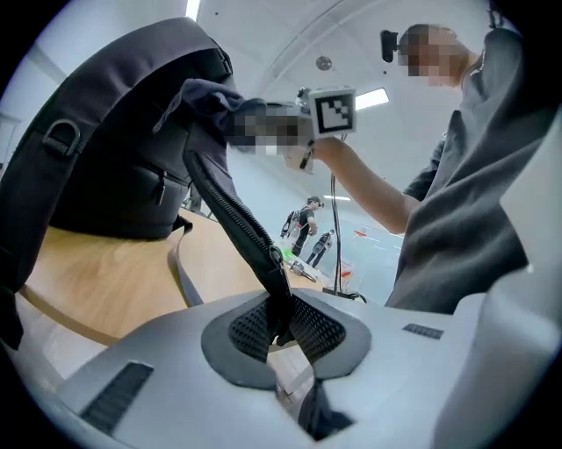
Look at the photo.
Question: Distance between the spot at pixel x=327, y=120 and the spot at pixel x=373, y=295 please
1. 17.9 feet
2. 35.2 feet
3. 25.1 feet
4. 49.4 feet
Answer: 1

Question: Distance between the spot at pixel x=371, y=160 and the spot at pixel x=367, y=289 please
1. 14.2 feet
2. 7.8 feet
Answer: 1

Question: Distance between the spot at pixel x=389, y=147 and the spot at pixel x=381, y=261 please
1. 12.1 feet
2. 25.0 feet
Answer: 1

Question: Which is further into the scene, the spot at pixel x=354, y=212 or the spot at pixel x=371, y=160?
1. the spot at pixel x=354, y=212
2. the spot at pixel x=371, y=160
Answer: 1

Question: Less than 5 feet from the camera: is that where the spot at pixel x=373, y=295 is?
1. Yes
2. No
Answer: 2

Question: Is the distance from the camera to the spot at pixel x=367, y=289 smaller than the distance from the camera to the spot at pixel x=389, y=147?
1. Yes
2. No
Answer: 2

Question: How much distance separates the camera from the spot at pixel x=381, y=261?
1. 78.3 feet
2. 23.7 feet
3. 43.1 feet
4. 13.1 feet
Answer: 4

